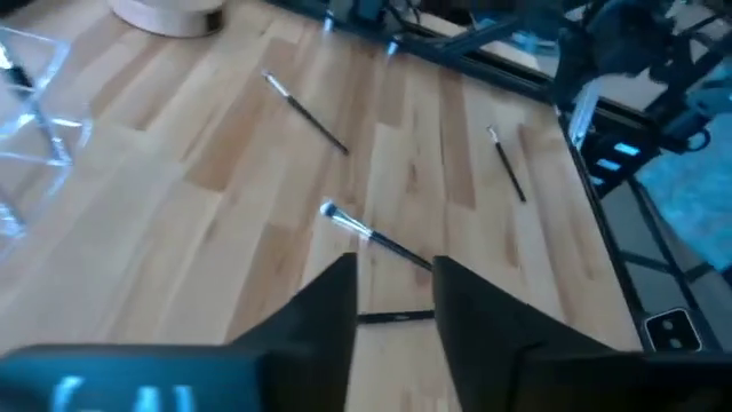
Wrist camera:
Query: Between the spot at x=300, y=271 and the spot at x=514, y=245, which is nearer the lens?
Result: the spot at x=300, y=271
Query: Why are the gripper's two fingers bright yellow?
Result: They're black, not yellow.
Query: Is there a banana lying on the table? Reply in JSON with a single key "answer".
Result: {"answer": "no"}
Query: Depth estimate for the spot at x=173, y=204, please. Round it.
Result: 32 cm
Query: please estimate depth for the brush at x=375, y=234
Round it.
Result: 36 cm
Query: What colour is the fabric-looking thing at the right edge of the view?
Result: Light blue
